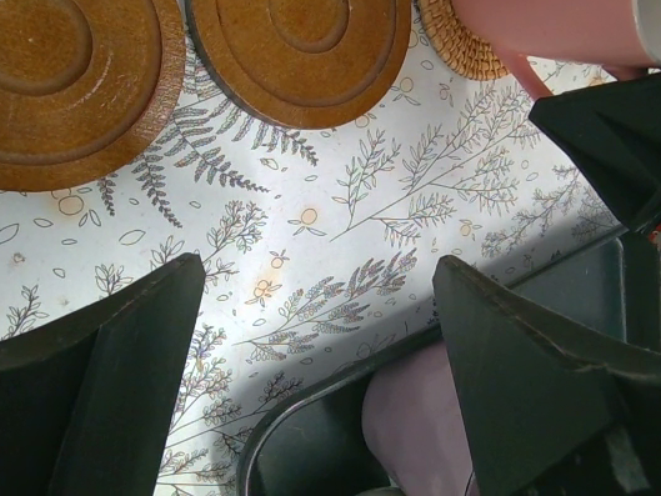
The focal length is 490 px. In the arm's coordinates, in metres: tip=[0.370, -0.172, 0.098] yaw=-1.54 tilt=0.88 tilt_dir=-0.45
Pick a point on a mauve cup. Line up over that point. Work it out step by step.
Mauve cup: at (414, 427)
Where the gripper would land: (227, 223)
Offset right in the picture ~ 0.073 m
Offset up in the picture ~ -0.097 m
Picture right, in the arm's axes = (cos(yaw), sin(yaw)) = (cos(-1.54), sin(-1.54)) = (0.031, -1.000)
Picture up, in the arm's axes = (-sin(yaw), cos(yaw)) = (1.000, 0.031)
Move = offset right * picture right + offset up * picture up = 0.073 * (0.031, -1.000) + (-0.097) * (1.000, 0.031) = (-0.095, -0.076) m
Goal = tip + move = (0.370, -0.172) + (-0.095, -0.076) = (0.275, -0.248) m
Length of the move = sqrt((-0.095)**2 + (-0.076)**2) = 0.122 m
Already lined up (within 0.02 m)? 0.122 >= 0.02, so no
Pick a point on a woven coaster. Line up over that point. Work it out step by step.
Woven coaster: at (466, 53)
Where the gripper would land: (227, 223)
Offset right in the picture ~ 0.132 m
Offset up in the picture ~ 0.086 m
Picture right, in the arm's axes = (cos(yaw), sin(yaw)) = (cos(-1.54), sin(-1.54)) = (0.031, -1.000)
Picture up, in the arm's axes = (-sin(yaw), cos(yaw)) = (1.000, 0.031)
Move = offset right * picture right + offset up * picture up = 0.132 * (0.031, -1.000) + 0.086 * (1.000, 0.031) = (0.090, -0.129) m
Goal = tip + move = (0.370, -0.172) + (0.090, -0.129) = (0.460, -0.301) m
Length of the move = sqrt(0.090**2 + (-0.129)**2) = 0.157 m
Already lined up (within 0.02 m)? 0.157 >= 0.02, so no
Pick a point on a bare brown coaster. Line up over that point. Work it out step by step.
Bare brown coaster: at (299, 5)
Where the gripper would land: (227, 223)
Offset right in the picture ~ 0.032 m
Offset up in the picture ~ 0.099 m
Picture right, in the arm's axes = (cos(yaw), sin(yaw)) = (cos(-1.54), sin(-1.54)) = (0.031, -1.000)
Picture up, in the arm's axes = (-sin(yaw), cos(yaw)) = (1.000, 0.031)
Move = offset right * picture right + offset up * picture up = 0.032 * (0.031, -1.000) + 0.099 * (1.000, 0.031) = (0.100, -0.029) m
Goal = tip + move = (0.370, -0.172) + (0.100, -0.029) = (0.470, -0.201) m
Length of the move = sqrt(0.100**2 + (-0.029)**2) = 0.104 m
Already lined up (within 0.02 m)? 0.104 >= 0.02, so no
